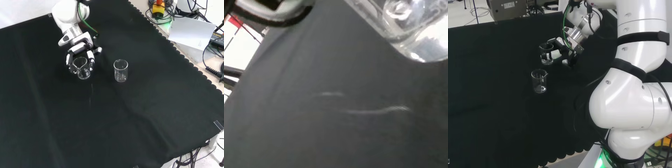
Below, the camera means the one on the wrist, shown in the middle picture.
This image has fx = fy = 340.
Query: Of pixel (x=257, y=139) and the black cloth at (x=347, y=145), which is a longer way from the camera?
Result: pixel (x=257, y=139)
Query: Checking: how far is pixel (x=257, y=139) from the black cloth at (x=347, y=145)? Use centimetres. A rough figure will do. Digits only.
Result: 17
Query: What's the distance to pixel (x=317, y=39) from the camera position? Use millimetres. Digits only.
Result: 376
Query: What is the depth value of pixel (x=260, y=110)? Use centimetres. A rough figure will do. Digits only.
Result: 40
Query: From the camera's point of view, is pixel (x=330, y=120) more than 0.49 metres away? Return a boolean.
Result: false
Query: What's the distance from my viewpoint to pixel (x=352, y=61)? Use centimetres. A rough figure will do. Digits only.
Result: 26
